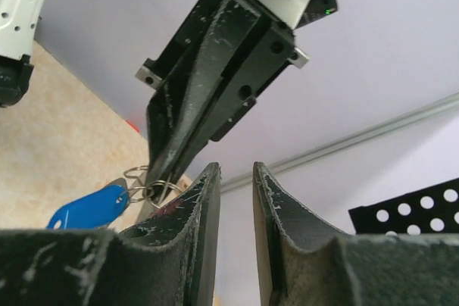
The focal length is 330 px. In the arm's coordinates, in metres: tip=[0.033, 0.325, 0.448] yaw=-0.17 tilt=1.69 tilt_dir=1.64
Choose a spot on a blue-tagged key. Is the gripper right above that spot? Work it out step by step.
Blue-tagged key: pixel (95, 210)
Spot straight below the gripper: (98, 224)
Error right in the image ≈ -0.004 m
Error up in the image ≈ 0.006 m
Image right, in the arm's axes = (cos(yaw), sin(yaw)) = (cos(-0.17), sin(-0.17)) = (0.986, -0.169)
Image up, in the arm's axes = (-sin(yaw), cos(yaw)) = (0.169, 0.986)
Move = error right × image right + error up × image up = -0.004 × (0.986, -0.169) + 0.006 × (0.169, 0.986) = (-0.003, 0.007) m
New position = tip + move = (0.033, 0.325) + (-0.003, 0.007) = (0.030, 0.332) m
Distance to move = √((-0.003)² + 0.007²) = 0.008 m
Lined up (within 0.02 m)? 0.008 < 0.02, so yes
